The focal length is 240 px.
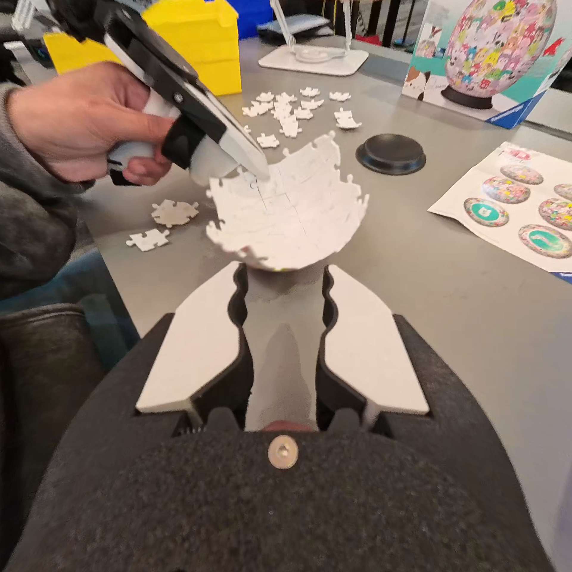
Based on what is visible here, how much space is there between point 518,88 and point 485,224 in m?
0.25

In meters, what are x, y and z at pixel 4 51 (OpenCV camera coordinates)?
(-1.061, -0.883, 0.905)

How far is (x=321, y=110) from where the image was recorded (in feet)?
1.35

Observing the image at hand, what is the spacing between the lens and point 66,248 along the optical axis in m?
0.25

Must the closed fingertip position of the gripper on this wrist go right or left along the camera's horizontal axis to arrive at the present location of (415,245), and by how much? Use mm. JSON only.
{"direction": "right", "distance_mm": 128}

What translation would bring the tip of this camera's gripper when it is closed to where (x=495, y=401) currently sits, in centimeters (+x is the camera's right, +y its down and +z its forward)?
(13.9, 8.7, 1.6)

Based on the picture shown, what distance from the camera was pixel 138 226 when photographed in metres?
0.26

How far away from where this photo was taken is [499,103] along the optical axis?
1.144 feet

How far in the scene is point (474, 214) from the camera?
0.26 metres

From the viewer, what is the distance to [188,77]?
197mm

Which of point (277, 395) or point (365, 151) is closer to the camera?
point (277, 395)

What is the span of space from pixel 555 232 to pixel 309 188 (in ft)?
0.83

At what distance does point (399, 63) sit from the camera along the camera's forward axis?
53.6 cm

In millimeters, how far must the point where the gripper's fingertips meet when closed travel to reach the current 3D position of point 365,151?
261

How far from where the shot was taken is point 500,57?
1.066 feet

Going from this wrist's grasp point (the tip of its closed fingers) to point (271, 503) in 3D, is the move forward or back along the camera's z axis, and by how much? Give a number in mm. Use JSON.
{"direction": "back", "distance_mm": 100}

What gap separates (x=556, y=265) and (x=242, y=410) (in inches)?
11.73

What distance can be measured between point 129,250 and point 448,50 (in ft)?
1.72

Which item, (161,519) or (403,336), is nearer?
(161,519)

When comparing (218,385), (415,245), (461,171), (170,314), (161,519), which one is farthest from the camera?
(461,171)

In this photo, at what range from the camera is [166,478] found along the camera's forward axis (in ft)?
0.15

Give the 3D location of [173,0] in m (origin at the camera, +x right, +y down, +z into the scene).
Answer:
(-0.221, -0.560, 0.471)

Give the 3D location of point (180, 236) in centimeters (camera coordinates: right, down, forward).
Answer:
(-11.2, -5.2, 25.4)

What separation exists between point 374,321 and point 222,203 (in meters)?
0.18

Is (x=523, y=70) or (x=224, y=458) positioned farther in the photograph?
(x=523, y=70)

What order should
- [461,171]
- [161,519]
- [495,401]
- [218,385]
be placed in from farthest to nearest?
[461,171]
[495,401]
[218,385]
[161,519]

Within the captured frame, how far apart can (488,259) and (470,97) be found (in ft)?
1.04
